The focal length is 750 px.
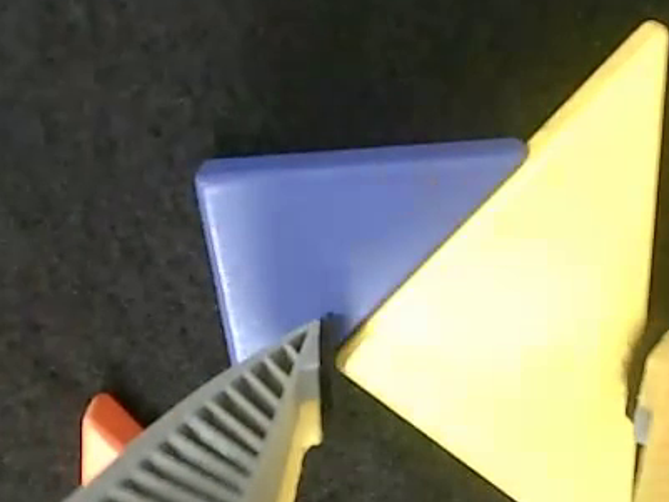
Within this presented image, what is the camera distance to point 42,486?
15.1cm

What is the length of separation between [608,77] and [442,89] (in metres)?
0.02

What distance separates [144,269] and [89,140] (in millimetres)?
23

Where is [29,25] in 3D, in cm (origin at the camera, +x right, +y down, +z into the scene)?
(-4.6, -3.4, 11.8)

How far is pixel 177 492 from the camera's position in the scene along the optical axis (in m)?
0.09

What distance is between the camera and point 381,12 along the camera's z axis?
111mm

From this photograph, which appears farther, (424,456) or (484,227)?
(424,456)

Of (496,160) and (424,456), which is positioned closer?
(496,160)

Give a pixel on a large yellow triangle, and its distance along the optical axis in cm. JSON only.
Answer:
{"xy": [538, 322], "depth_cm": 11.8}

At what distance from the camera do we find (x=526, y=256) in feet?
0.38

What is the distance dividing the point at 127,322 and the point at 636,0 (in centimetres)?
9.8

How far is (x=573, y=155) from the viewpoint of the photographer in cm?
11.0

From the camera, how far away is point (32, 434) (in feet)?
0.48

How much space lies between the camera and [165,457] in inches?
3.73

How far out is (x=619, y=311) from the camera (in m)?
0.12

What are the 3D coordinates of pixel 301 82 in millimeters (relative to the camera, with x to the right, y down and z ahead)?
(-5, -26, 116)
